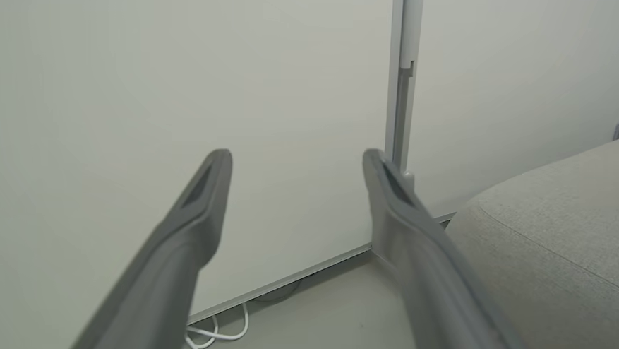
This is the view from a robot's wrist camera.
Of the two, the seat at (561, 259) and point (82, 140), the farther is point (82, 140).
From the viewpoint, point (475, 160) is farther than point (97, 78) by approximately 48 centimetres.
Of point (281, 202) and point (75, 148), nearest the camera position is point (75, 148).
Measured in 3D, the distance from point (475, 160) to the seat at (561, 259) is 56 centimetres.
Point (452, 168) lies at roughly 90 centimetres from the camera.
Relative to the camera, point (318, 316) sits at a depth of 76 centimetres.
